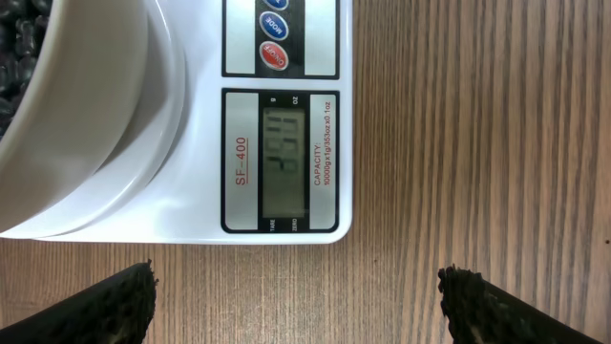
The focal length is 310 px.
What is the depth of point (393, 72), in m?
0.165
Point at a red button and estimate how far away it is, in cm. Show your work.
Position in the image: (274, 56)
Opposite edges: (262, 44), (286, 68)
Span in the image = sqrt((286 - 262)^2 + (68 - 44)^2) = 34 px
Actual span: about 1.6 cm
Distance = focal length * actual span / span in the image = 310 * 1.6 / 34 = 14.6 cm
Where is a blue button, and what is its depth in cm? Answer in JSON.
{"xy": [274, 27], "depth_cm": 14.7}
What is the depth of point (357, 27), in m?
0.165
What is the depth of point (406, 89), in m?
0.165
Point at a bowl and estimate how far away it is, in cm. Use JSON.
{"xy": [79, 101], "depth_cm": 7.5}
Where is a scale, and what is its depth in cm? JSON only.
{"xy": [225, 171], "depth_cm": 14.5}
